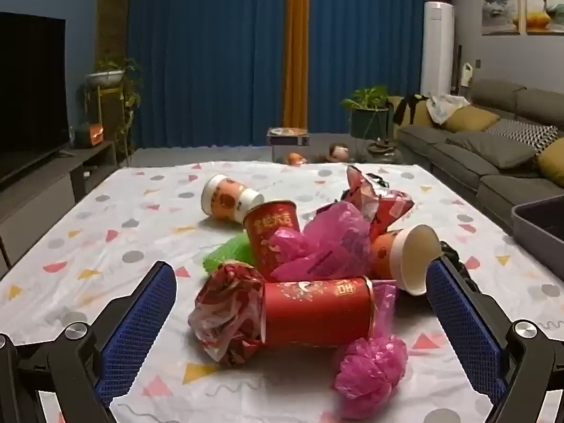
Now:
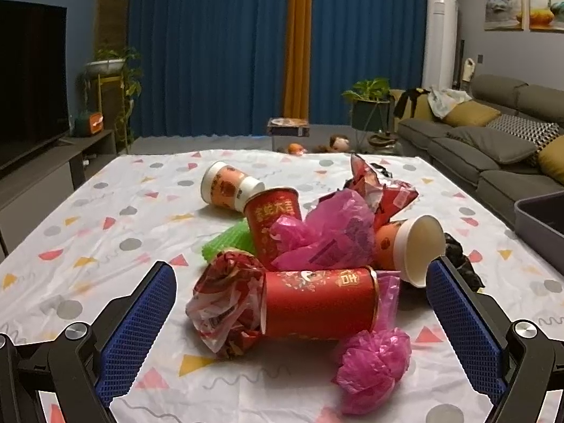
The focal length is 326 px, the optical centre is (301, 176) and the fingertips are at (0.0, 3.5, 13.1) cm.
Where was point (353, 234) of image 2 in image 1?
[349, 245]
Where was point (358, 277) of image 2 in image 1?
[354, 287]
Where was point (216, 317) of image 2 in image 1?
[218, 327]
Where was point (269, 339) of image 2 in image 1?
[269, 348]
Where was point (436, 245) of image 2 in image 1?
[432, 253]
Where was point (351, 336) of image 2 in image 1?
[349, 343]
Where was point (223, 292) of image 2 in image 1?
[224, 302]
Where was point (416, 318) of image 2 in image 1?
[413, 324]
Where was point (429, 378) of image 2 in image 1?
[428, 384]
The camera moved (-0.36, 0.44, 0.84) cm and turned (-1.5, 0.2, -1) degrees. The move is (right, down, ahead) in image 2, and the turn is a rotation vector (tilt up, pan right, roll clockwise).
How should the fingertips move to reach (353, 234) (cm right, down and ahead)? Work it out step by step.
Match in image 1: (349, 245)
Lens distortion: small
Corrected for the turn = (349, 245) rotated by (1.5, -0.2, 1) degrees = (346, 237)
Disparity in x = 346 - 353 = -7 px, too small to triangulate
Estimated depth ~ 27.5 cm
Right of the camera = (x - centre x) * depth / focal length = (353 - 301) * 27.5 / 326 = 4.4 cm
Down from the camera = (y - centre y) * depth / focal length = (234 - 176) * 27.5 / 326 = 4.9 cm
Offset = (right, down, depth) - fingertips = (4.4, 4.9, 27.5) - (0.0, 3.5, 13.1) = (4.4, 1.4, 14.4) cm
Between the fingers? no
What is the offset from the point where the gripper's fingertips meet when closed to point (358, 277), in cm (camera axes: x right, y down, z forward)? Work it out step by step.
Match in image 1: (354, 287)
Lens distortion: small
Corrected for the turn = (354, 287) rotated by (1.5, -0.2, 1) degrees = (351, 278)
Disparity in x = 351 - 358 = -7 px, too small to triangulate
Estimated depth ~ 24.8 cm
Right of the camera ~ 4.5 cm
Down from the camera ~ 8.1 cm
Offset = (right, down, depth) - fingertips = (4.5, 8.1, 24.8) - (0.0, 3.5, 13.1) = (4.5, 4.6, 11.7) cm
Between the fingers? no
